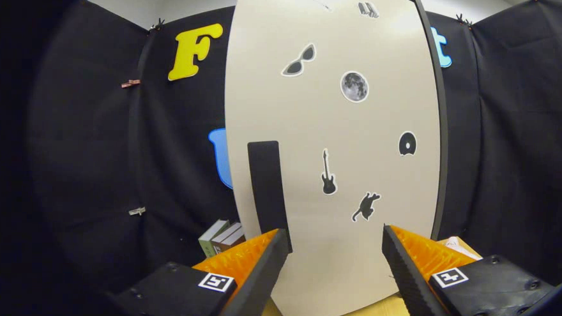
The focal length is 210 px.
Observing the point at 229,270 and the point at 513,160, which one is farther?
the point at 513,160

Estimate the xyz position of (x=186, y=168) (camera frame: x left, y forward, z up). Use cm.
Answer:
(42.2, 86.4, -6.0)

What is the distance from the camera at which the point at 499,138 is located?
1.903 ft

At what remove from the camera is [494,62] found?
1.633ft

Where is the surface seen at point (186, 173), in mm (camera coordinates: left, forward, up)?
(426, 864, -85)

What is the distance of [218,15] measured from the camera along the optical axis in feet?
2.55

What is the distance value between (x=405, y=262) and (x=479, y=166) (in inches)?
45.06

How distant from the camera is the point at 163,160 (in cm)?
87.0

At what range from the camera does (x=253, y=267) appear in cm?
10.8

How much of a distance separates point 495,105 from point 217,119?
4.270 ft

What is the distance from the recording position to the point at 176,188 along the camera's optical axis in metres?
0.88

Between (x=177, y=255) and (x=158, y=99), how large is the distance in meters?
0.89

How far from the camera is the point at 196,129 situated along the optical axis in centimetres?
84.8

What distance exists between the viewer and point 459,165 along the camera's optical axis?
0.77m

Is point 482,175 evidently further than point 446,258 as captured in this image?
Yes

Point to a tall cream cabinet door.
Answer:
(334, 129)

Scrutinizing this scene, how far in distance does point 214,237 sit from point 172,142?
555 mm

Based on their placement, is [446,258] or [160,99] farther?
[160,99]
